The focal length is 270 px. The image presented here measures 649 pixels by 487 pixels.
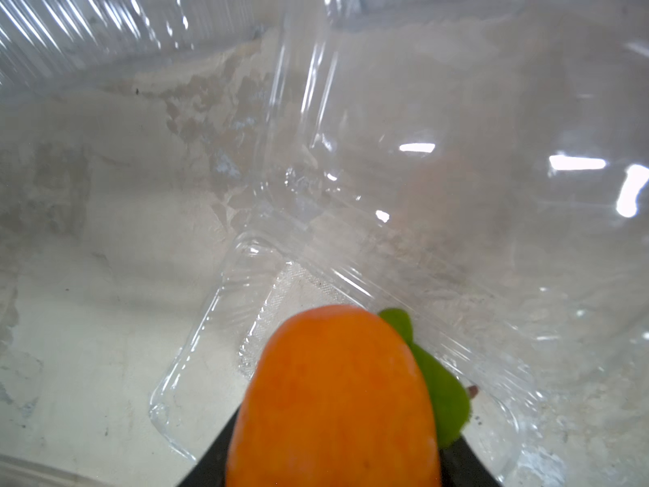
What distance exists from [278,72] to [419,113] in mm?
112

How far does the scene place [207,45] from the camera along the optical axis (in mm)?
229

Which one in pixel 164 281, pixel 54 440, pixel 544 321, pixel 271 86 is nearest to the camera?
pixel 544 321

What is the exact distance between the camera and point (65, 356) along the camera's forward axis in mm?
267

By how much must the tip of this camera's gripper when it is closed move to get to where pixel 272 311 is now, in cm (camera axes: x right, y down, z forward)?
(-4.5, -0.2, 11.7)

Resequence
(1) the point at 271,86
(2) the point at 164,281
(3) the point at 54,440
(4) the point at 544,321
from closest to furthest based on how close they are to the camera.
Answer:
(4) the point at 544,321, (1) the point at 271,86, (2) the point at 164,281, (3) the point at 54,440

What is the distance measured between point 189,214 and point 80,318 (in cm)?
14.3

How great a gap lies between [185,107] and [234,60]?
0.055 m

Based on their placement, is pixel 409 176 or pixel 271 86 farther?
pixel 271 86

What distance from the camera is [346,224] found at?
0.198m

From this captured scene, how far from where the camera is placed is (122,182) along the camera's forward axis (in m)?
0.251

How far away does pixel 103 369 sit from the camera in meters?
0.255

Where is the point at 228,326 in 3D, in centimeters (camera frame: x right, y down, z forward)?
(-7.6, 6.1, 22.2)

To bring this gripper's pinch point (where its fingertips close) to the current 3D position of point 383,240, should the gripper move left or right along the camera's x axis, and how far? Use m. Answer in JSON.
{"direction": "right", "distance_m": 0.036}

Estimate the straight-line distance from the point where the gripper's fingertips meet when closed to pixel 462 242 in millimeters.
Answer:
129

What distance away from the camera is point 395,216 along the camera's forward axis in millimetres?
189

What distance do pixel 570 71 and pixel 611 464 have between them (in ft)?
0.738

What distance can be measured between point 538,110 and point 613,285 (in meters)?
0.110

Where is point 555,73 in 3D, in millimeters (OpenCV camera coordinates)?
(147, -101, 165)

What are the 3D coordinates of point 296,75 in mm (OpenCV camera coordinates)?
(-21, -120, 209)

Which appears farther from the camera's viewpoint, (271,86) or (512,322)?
(271,86)

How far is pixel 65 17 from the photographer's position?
27.0 centimetres

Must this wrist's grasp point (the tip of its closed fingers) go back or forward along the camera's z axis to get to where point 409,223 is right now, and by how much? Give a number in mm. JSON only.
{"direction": "forward", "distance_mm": 91}

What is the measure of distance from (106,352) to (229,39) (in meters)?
0.273

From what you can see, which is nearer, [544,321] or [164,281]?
[544,321]

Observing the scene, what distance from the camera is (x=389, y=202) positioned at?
0.190m

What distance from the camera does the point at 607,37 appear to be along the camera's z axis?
157 mm
